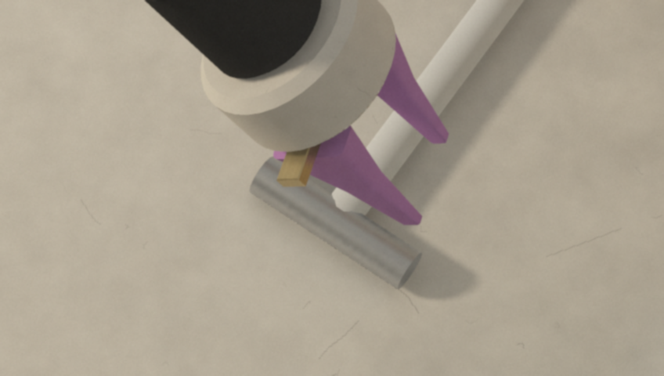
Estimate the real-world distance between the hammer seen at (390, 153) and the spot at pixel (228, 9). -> 0.486 metres
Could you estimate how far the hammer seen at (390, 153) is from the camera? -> 1.202 metres
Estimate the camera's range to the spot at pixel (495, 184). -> 1.222 metres
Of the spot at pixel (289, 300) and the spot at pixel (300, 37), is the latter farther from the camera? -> No
